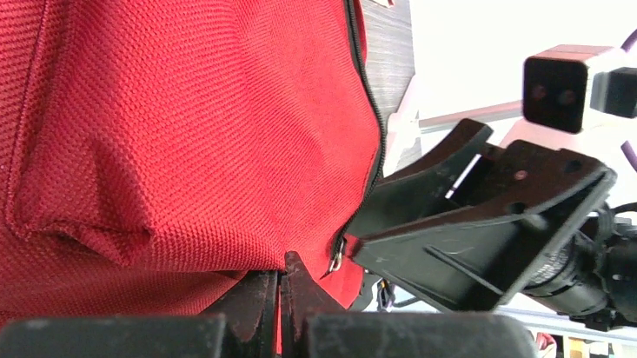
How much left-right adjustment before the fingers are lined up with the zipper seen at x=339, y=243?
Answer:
right 3.0 centimetres
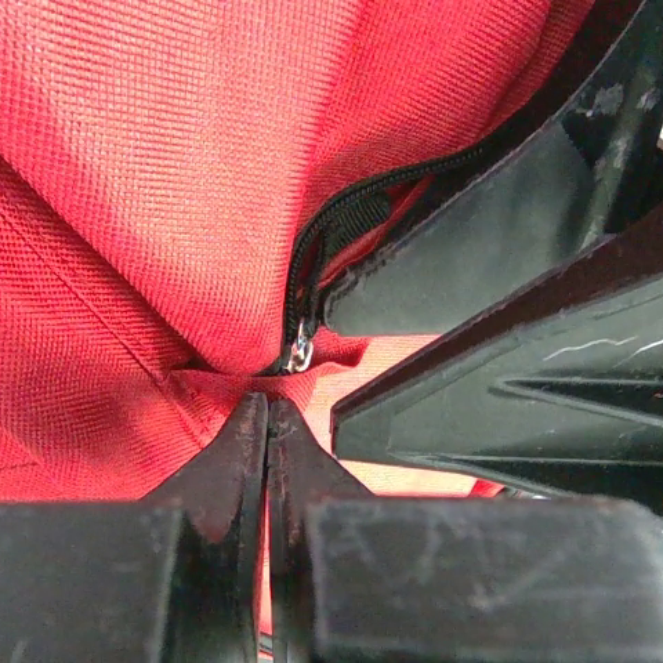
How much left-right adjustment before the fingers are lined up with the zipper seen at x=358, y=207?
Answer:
right 2.1 centimetres
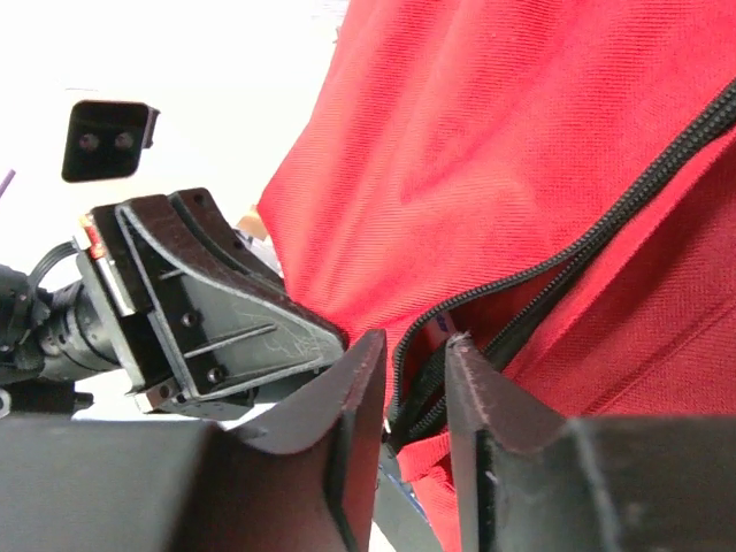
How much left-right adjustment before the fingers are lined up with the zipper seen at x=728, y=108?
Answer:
right 7.8 centimetres
